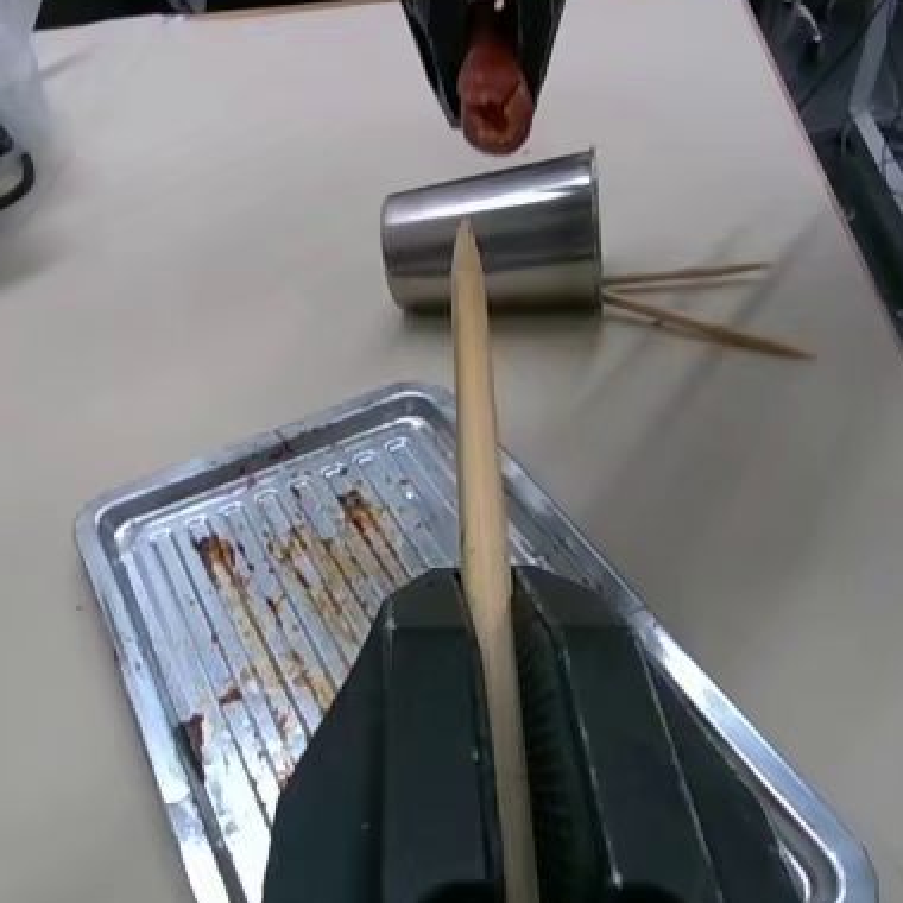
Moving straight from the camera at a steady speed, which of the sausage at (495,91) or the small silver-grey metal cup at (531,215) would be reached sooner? the sausage
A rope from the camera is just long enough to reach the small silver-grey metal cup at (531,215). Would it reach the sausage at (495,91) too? yes
